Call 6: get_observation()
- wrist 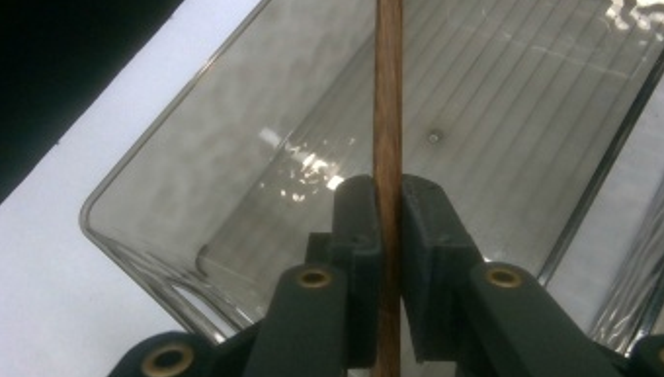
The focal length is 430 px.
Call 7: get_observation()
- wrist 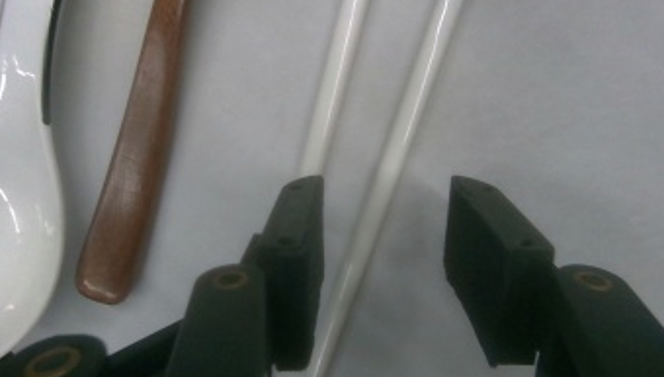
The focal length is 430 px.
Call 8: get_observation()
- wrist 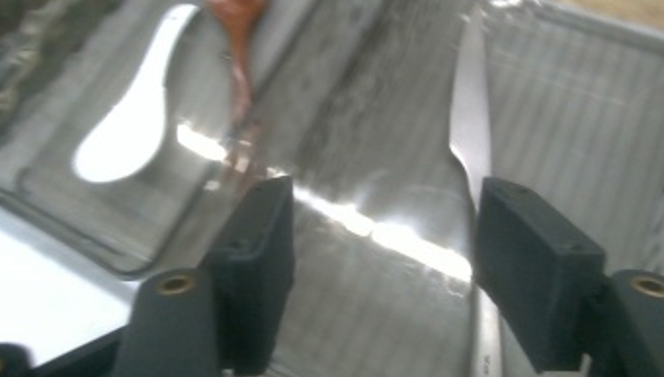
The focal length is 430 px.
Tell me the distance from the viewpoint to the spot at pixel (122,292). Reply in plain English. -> Roughly 22.7 centimetres.
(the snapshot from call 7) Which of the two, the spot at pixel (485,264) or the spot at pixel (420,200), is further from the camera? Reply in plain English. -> I think the spot at pixel (420,200).
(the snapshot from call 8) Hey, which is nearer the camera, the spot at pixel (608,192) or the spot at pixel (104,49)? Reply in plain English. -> The spot at pixel (608,192) is closer.
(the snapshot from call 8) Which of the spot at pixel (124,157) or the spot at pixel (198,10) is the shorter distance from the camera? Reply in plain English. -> That would be the spot at pixel (124,157).
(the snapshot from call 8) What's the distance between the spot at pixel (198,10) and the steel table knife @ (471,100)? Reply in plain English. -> Close to 18.3 centimetres.
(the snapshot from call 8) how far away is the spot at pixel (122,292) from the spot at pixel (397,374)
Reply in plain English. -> About 14.7 centimetres, straight-line.
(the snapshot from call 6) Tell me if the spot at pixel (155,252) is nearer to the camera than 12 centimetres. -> no
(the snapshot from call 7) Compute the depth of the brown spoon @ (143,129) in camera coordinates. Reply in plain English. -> The brown spoon @ (143,129) sits about 11.7 centimetres away.
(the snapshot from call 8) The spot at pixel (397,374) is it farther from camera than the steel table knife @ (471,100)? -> no
